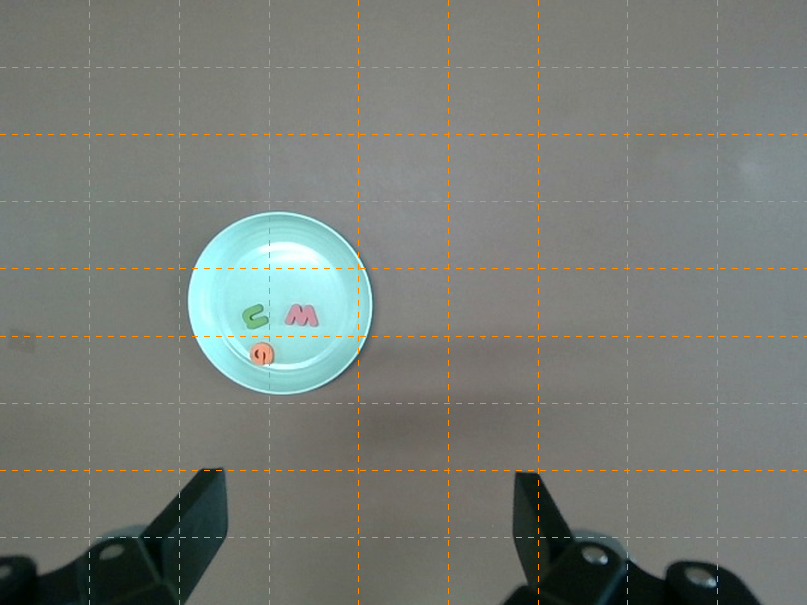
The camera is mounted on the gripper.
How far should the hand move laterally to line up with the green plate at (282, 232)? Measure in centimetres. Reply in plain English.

Roughly 12.3 cm to the left for the green plate at (282, 232).

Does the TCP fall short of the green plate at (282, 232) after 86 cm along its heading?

no

